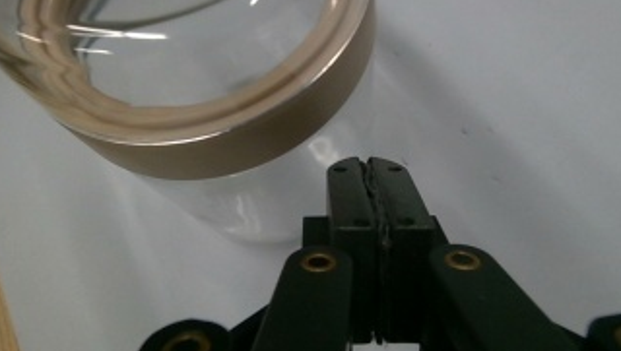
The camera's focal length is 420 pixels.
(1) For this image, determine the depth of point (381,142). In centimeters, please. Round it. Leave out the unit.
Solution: 17
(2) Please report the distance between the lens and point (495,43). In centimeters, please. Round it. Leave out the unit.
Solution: 18
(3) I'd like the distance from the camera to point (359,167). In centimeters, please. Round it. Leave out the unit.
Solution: 11
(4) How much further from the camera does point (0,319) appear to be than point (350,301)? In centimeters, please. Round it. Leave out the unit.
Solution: 11
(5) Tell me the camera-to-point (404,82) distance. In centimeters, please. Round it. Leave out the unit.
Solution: 18
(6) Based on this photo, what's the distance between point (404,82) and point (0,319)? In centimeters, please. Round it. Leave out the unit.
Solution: 19
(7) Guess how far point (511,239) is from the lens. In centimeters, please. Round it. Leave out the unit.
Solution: 15
